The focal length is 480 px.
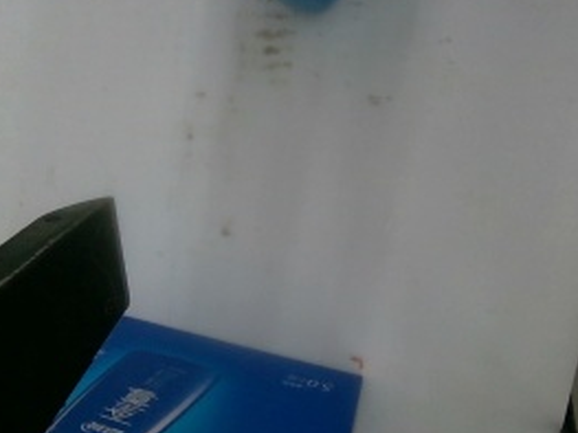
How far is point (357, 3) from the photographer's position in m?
0.312

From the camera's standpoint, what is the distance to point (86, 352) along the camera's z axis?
0.085 meters

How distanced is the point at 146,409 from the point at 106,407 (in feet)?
0.071

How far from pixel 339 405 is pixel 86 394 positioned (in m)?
0.154

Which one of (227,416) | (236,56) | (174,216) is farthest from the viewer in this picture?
(174,216)

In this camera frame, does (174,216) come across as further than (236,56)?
Yes

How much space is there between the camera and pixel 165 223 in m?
0.371

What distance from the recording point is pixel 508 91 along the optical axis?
0.976 ft

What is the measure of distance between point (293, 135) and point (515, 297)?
0.617 feet

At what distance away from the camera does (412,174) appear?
0.320 meters

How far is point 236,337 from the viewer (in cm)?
37.1

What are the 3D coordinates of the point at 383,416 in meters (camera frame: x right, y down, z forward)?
(0.070, 0.147, 0.352)

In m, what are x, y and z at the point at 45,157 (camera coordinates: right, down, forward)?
(-0.195, -0.048, 0.389)

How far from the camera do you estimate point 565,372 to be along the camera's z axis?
316mm

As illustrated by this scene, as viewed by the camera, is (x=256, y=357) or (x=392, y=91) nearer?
(x=392, y=91)

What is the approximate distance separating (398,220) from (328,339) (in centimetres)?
10.2

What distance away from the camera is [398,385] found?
346mm

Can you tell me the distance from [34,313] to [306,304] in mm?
291

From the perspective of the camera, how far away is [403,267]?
331mm

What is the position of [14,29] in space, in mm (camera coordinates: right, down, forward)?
(-216, -147, 378)

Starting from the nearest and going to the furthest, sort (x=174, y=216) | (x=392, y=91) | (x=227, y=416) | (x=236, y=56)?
(x=227, y=416) → (x=392, y=91) → (x=236, y=56) → (x=174, y=216)

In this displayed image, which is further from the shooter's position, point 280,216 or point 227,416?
point 280,216

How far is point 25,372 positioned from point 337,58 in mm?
291
